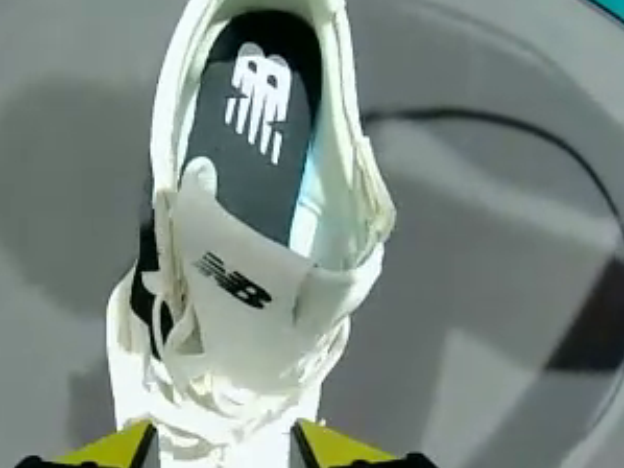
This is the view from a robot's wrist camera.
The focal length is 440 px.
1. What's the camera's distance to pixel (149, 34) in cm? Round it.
23 centimeters
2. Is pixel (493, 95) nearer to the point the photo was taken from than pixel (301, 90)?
No
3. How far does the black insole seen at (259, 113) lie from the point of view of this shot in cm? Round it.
21 centimeters
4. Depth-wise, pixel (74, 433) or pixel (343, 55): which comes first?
Pixel (343, 55)
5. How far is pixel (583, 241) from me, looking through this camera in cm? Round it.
33 centimeters
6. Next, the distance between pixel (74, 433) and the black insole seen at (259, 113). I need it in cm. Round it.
21 centimeters
